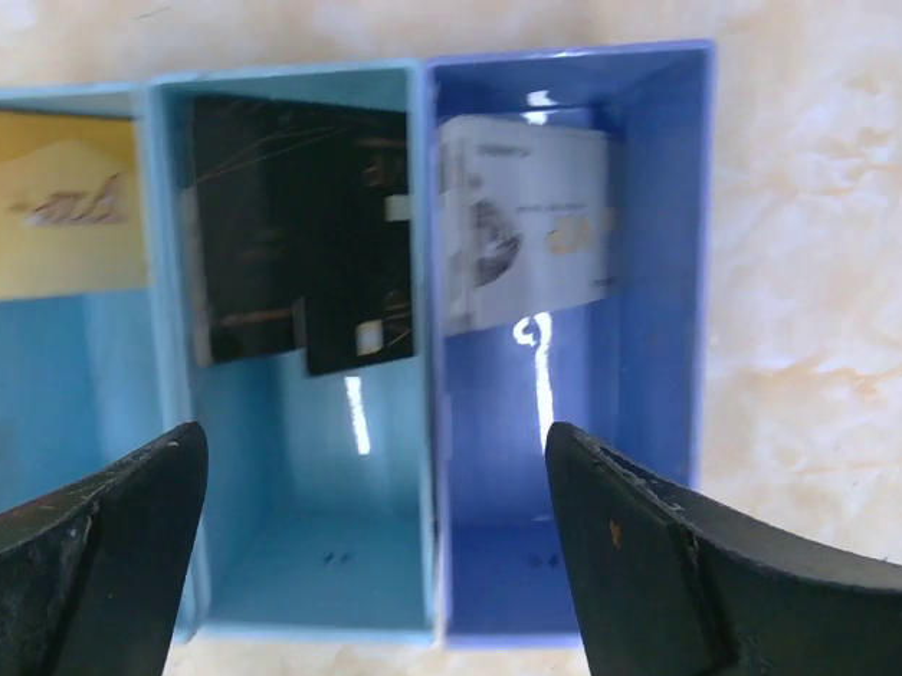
(1) Which way would a fan aimed from the white card @ 525,220 at the black card @ 297,227 push the air, right or left as seen by the camera? Answer in JSON.
Solution: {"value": "left"}
(2) If a text caption were centered exactly between the white card @ 525,220 and the black card @ 297,227, on which side of the caption would the black card @ 297,227 be: right or left? Answer in JSON.
Solution: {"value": "left"}
(3) Of the two sideways gaps around the gold card @ 39,199, is the gap to the left border the smaller one? Answer in JSON.
Solution: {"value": "yes"}
